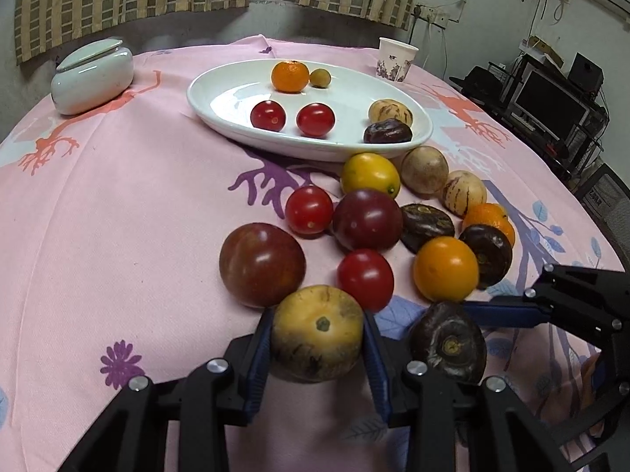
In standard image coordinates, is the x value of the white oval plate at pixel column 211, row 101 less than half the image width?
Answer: Yes
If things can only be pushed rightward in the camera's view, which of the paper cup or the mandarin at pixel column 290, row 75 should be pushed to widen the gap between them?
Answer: The paper cup
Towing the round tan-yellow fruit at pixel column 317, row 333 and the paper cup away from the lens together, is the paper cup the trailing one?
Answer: No
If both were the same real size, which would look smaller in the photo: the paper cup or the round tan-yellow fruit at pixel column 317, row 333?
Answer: The paper cup
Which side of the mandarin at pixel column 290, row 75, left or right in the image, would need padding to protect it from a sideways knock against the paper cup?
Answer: Right
